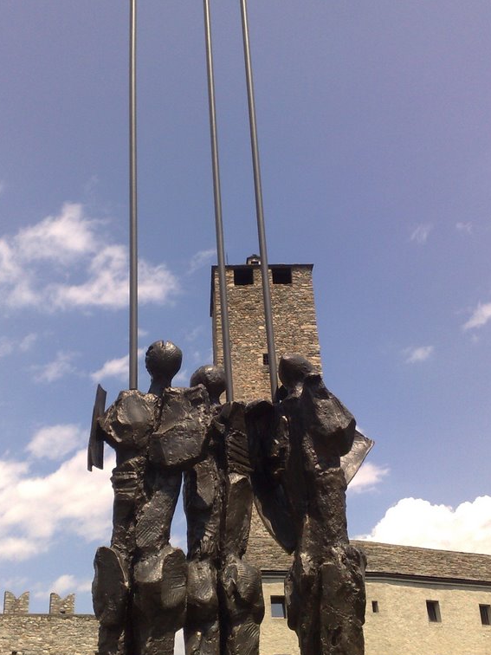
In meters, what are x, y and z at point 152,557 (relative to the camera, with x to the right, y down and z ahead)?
(-0.66, 1.63, 5.43)

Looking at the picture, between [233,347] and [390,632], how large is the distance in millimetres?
13957

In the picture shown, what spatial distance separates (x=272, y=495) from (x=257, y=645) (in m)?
1.22

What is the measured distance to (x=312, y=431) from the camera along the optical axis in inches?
237

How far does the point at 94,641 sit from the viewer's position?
94.9ft

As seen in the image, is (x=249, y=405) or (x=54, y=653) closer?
(x=249, y=405)

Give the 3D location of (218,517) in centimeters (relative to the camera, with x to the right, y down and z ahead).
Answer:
(-21, 148, 598)

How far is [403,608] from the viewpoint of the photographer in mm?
26329

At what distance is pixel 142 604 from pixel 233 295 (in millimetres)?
31120

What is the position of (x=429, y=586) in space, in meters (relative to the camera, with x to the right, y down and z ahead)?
(6.57, 9.24, 27.49)

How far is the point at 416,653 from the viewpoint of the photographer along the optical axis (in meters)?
25.6

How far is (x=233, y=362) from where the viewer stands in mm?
34816

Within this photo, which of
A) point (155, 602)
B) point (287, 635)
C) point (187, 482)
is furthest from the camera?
point (287, 635)

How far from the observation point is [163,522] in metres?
5.62

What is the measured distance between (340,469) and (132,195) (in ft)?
11.6

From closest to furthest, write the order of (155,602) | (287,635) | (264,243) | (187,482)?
1. (155,602)
2. (187,482)
3. (264,243)
4. (287,635)

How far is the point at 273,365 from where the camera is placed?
23.4ft

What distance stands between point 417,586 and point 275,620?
5726 millimetres

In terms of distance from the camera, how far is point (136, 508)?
18.7 feet

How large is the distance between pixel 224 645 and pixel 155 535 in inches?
37.3

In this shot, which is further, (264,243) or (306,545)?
(264,243)

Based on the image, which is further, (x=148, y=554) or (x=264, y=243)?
(x=264, y=243)

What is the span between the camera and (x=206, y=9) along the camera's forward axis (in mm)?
9654
